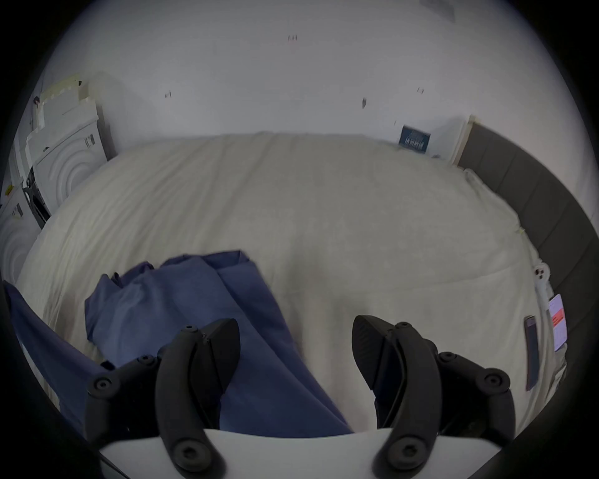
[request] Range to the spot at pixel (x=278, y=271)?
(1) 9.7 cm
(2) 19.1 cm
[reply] 2
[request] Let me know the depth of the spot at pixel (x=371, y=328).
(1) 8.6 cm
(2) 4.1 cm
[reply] 1
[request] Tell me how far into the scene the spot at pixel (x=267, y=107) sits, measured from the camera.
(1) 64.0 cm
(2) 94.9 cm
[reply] 1
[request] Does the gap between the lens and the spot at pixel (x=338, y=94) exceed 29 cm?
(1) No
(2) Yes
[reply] 2
